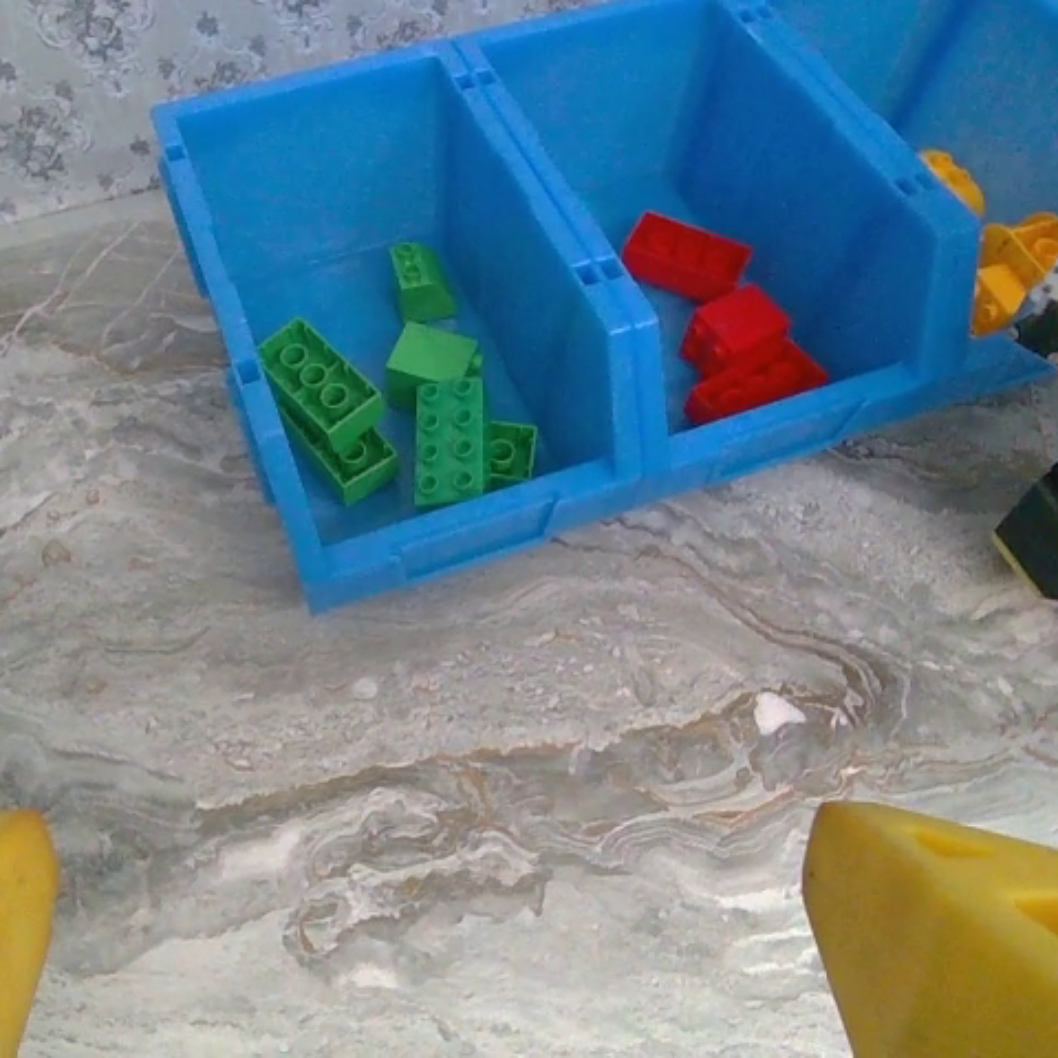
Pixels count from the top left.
**Question:** In this image, would the blue bin at <514, 148> be right or left of the green brick at <318, 384>?
**Answer:** Right.

**Question:** The green brick at <318, 384> narrower than 2 cm? Answer yes or no.
**Answer:** No.

**Question:** Which vertical direction in the frame gets the blue bin at <514, 148> over to the green brick at <318, 384>?
**Answer:** Down.

